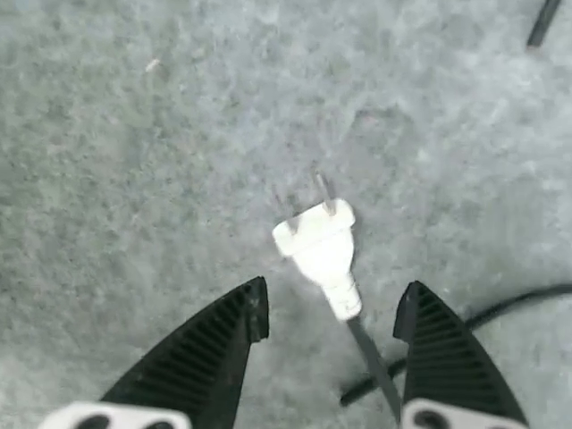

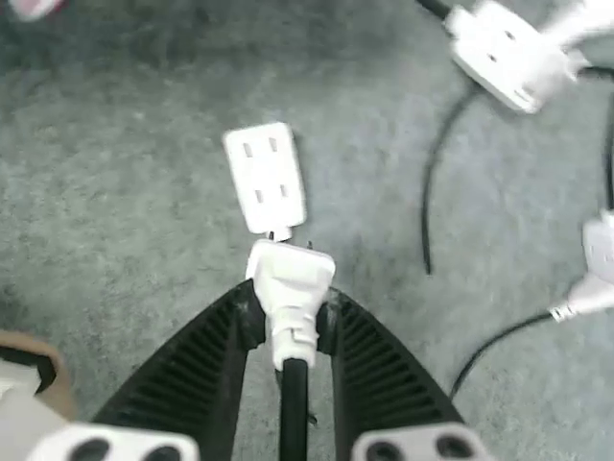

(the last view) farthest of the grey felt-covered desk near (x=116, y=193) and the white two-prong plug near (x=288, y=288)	grey felt-covered desk
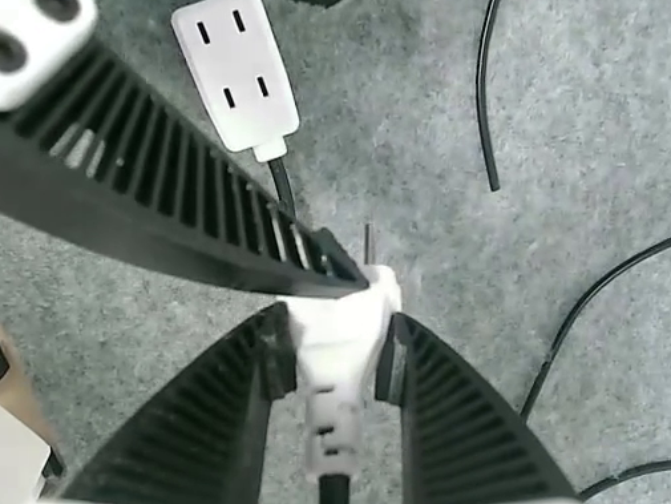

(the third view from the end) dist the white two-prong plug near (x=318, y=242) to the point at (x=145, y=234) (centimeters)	6.1
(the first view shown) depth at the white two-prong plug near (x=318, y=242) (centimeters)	13.7
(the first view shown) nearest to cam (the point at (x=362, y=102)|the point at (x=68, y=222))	point at (x=362, y=102)
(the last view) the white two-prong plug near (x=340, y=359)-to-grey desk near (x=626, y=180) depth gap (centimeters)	13.7
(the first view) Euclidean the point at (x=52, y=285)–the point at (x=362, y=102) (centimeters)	13.2
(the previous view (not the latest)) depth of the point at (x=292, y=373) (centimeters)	10.2
